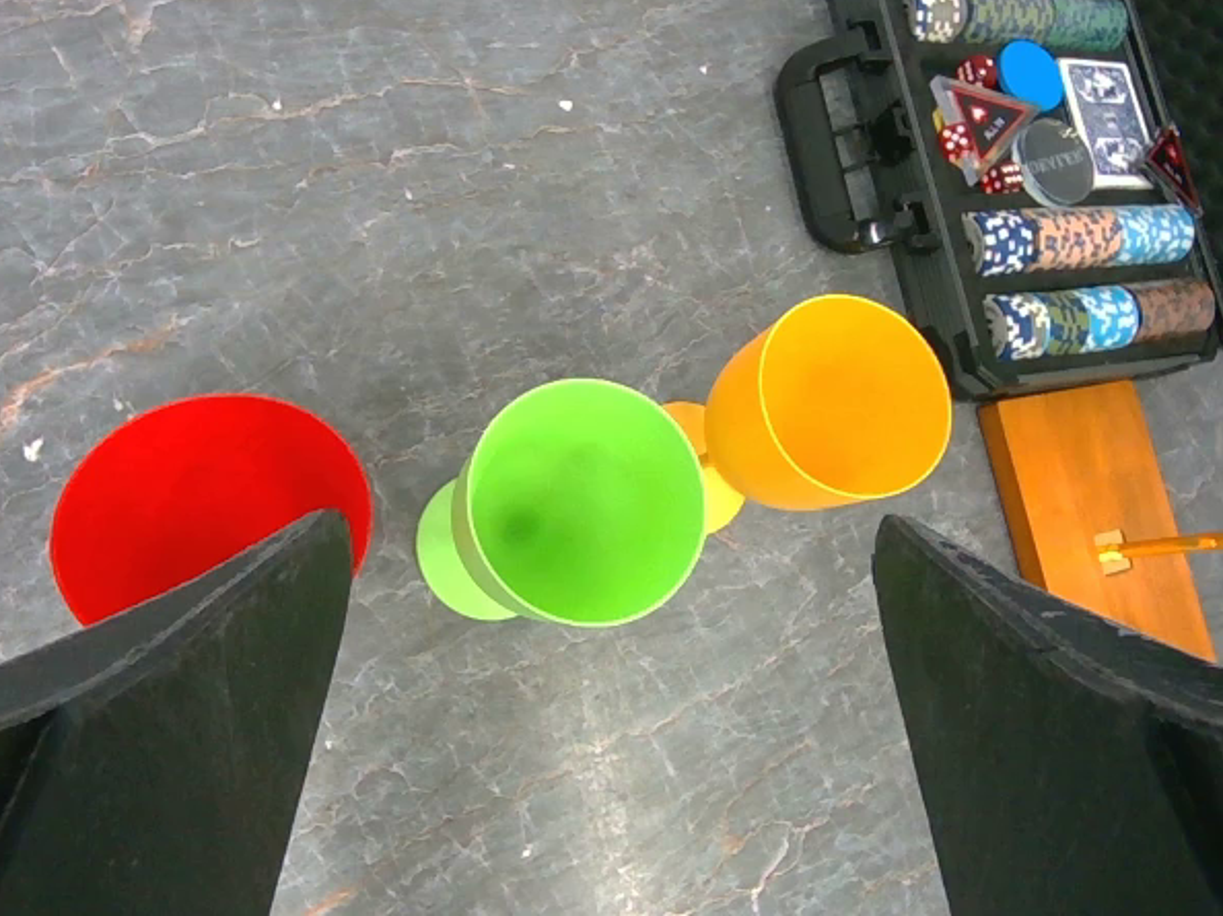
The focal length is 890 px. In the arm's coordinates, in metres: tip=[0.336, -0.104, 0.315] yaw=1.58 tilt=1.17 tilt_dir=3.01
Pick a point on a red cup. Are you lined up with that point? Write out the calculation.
Red cup: pixel (217, 468)
Spot straight below the gripper: (422, 623)
Offset right in the picture ~ -0.082 m
Offset up in the picture ~ 0.041 m
Picture right, in the arm's axes = (cos(yaw), sin(yaw)) = (cos(1.58), sin(1.58)) = (-0.009, 1.000)
Picture up, in the arm's axes = (-sin(yaw), cos(yaw)) = (-1.000, -0.009)
Move = offset right * picture right + offset up * picture up = -0.082 * (-0.009, 1.000) + 0.041 * (-1.000, -0.009) = (-0.040, -0.082) m
New position = tip + move = (0.336, -0.104) + (-0.040, -0.082) = (0.296, -0.186) m
Distance to move = sqrt((-0.040)**2 + (-0.082)**2) = 0.091 m
Lined up (within 0.02 m)? 0.091 >= 0.02, so no
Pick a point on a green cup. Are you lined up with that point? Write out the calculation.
Green cup: pixel (561, 534)
Spot straight below the gripper: (422, 623)
Offset right in the picture ~ 0.048 m
Offset up in the picture ~ 0.035 m
Picture right, in the arm's axes = (cos(yaw), sin(yaw)) = (cos(1.58), sin(1.58)) = (-0.009, 1.000)
Picture up, in the arm's axes = (-sin(yaw), cos(yaw)) = (-1.000, -0.009)
Move = offset right * picture right + offset up * picture up = 0.048 * (-0.009, 1.000) + 0.035 * (-1.000, -0.009) = (-0.035, 0.048) m
New position = tip + move = (0.336, -0.104) + (-0.035, 0.048) = (0.301, -0.056) m
Distance to move = sqrt((-0.035)**2 + 0.048**2) = 0.059 m
Lined up (within 0.02 m)? 0.059 >= 0.02, so no
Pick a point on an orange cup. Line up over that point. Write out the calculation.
Orange cup: pixel (828, 410)
Spot straight below the gripper: (422, 623)
Offset right in the picture ~ 0.166 m
Offset up in the picture ~ 0.091 m
Picture right, in the arm's axes = (cos(yaw), sin(yaw)) = (cos(1.58), sin(1.58)) = (-0.009, 1.000)
Picture up, in the arm's axes = (-sin(yaw), cos(yaw)) = (-1.000, -0.009)
Move = offset right * picture right + offset up * picture up = 0.166 * (-0.009, 1.000) + 0.091 * (-1.000, -0.009) = (-0.092, 0.165) m
New position = tip + move = (0.336, -0.104) + (-0.092, 0.165) = (0.244, 0.061) m
Distance to move = sqrt((-0.092)**2 + 0.165**2) = 0.189 m
Lined up to begin with (within 0.02 m)? 0.189 >= 0.02, so no
